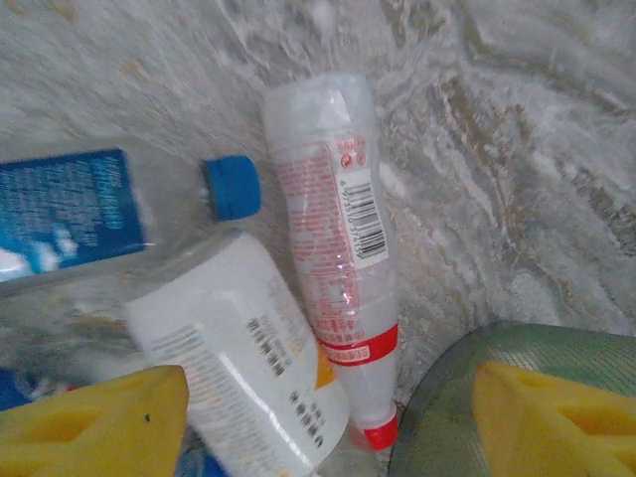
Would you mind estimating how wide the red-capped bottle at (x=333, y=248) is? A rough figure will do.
5 cm
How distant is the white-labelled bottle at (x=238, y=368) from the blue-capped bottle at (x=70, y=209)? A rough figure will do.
8 cm
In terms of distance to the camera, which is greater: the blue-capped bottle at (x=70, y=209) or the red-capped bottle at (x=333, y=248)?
The red-capped bottle
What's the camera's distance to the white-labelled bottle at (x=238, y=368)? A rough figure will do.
15 cm
